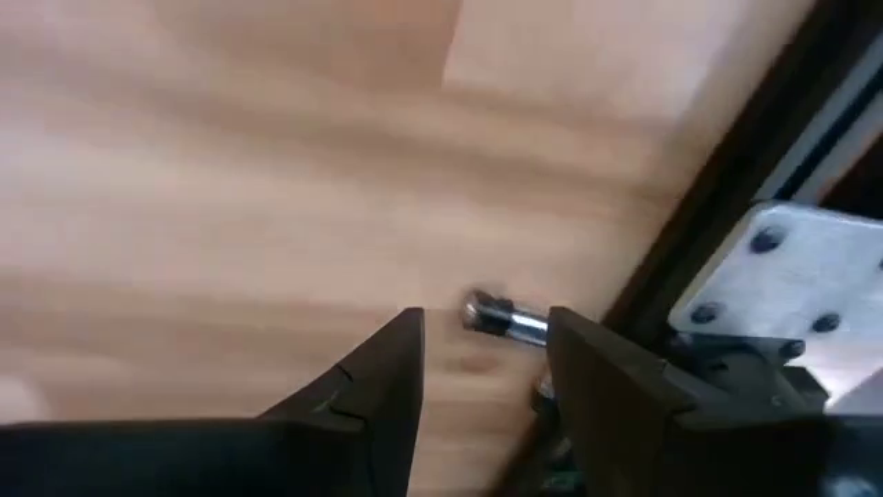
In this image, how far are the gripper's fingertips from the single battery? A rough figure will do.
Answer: 53 mm
